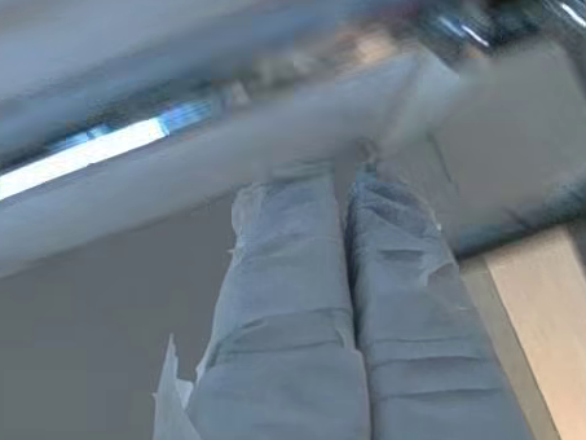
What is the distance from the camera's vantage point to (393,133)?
603 mm

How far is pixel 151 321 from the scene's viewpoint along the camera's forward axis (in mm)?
608

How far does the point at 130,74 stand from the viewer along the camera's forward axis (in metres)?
0.194

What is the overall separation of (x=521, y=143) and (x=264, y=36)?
304 mm

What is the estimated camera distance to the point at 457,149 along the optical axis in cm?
56.5

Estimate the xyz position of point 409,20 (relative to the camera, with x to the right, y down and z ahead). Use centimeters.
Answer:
(2.8, -4.9, 20.5)

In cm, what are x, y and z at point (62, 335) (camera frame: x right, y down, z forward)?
(-16.9, 8.5, 60.2)

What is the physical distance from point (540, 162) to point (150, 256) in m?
0.291

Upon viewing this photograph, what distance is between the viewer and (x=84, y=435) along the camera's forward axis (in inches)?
23.41

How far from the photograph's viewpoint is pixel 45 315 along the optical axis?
1.978 ft

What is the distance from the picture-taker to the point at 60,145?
0.194 m

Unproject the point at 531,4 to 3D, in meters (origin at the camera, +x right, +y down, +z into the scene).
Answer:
(0.058, -0.052, 0.206)

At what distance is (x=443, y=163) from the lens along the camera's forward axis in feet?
1.974

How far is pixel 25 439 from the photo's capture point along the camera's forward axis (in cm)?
59.1
